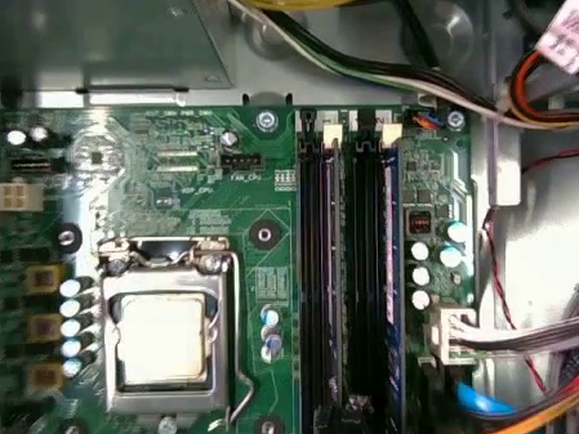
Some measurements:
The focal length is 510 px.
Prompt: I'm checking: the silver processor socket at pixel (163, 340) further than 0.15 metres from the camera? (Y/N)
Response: Y

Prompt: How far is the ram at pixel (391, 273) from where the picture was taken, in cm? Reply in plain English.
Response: The camera is separated from the ram at pixel (391, 273) by 17.7 centimetres.

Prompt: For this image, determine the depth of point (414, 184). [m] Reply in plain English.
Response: The camera sees point (414, 184) at a depth of 0.197 metres.

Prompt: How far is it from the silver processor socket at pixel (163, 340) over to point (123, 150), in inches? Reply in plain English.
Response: The silver processor socket at pixel (163, 340) and point (123, 150) are 2.9 inches apart.

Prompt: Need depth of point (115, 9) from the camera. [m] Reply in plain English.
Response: In camera coordinates, point (115, 9) has a depth of 0.131 metres.

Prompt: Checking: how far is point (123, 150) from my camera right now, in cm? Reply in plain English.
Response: Point (123, 150) sits 19.7 centimetres from the camera.

